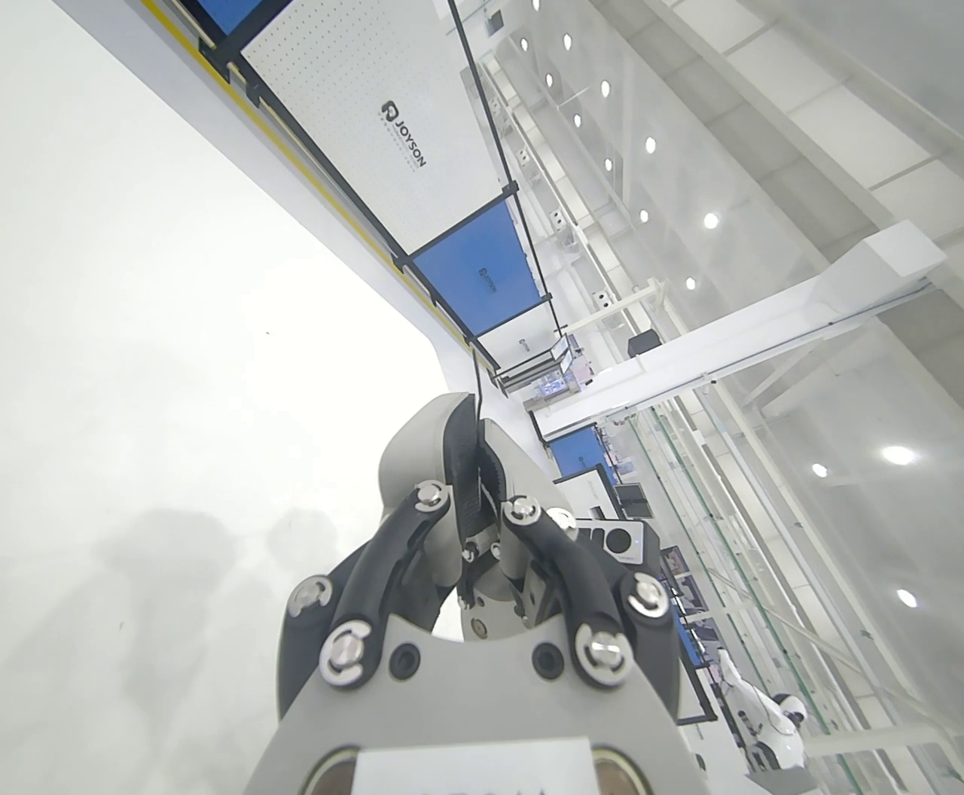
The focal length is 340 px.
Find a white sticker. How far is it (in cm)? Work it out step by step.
Location: (540, 766)
Opposite edges: (356, 766), (593, 766)
Size in pixels = 593 - 356 = 237 px
Actual size ≈ 3.5 cm
Distance from the camera = focal length * actual size / size in pixels = 340 * 3.5 / 237 = 5.0 cm
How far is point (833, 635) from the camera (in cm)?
355.8
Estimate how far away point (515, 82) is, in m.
4.864
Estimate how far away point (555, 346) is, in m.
4.048
